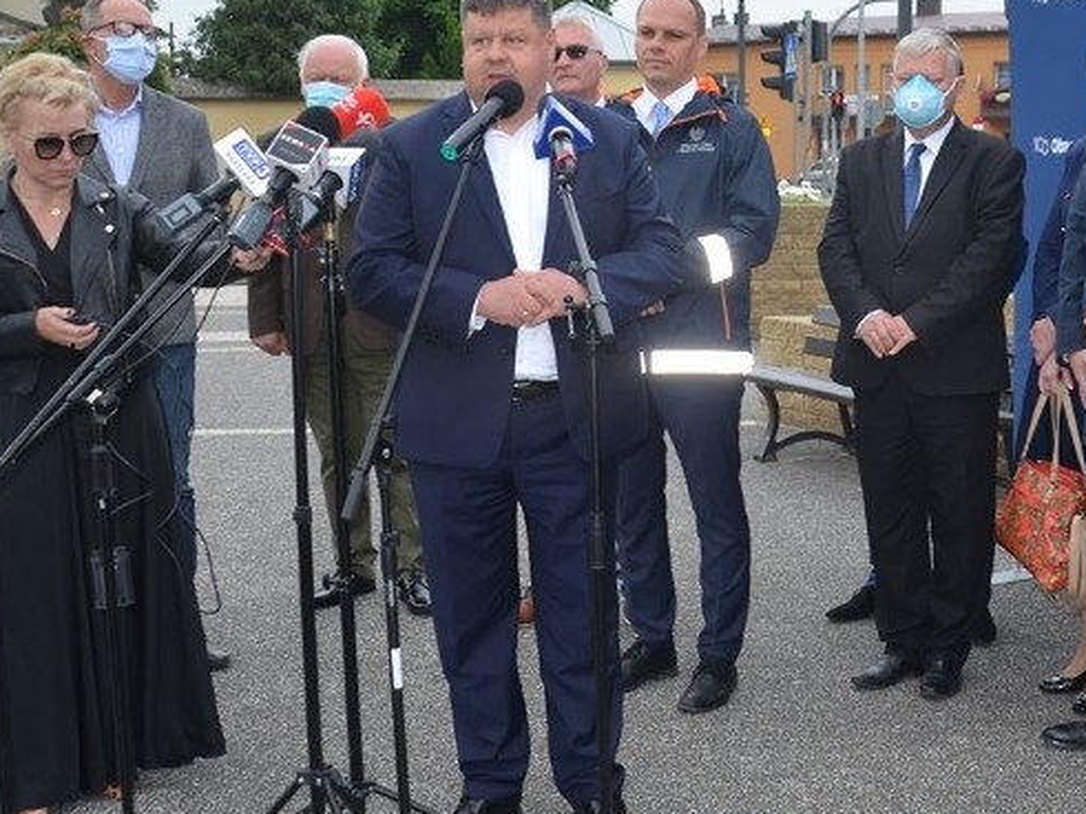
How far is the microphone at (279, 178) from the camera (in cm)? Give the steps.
Edge pixels: (242, 130), (242, 251)
Actual span across the view ≈ 24.8 cm
Apparent span = 251 - 130 = 121 px
Focal length ≈ 1540 px
Depth = focal length · actual span / apparent span = 1540 · 24.8 / 121 = 315.6 cm
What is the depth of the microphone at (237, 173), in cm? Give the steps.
Edge pixels: (259, 146), (178, 237)
Actual span across the view ≈ 25.7 cm
Apparent span = √((259 - 178)² + (237 - 146)²) = 122 px
Depth = focal length · actual span / apparent span = 1540 · 25.7 / 122 = 324.4 cm
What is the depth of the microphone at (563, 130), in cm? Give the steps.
Edge pixels: (540, 113), (592, 149)
Actual span across the view ≈ 15.9 cm
Apparent span = √((592 - 540)² + (149 - 113)²) = 63 px
Depth = focal length · actual span / apparent span = 1540 · 15.9 / 63 = 388.7 cm
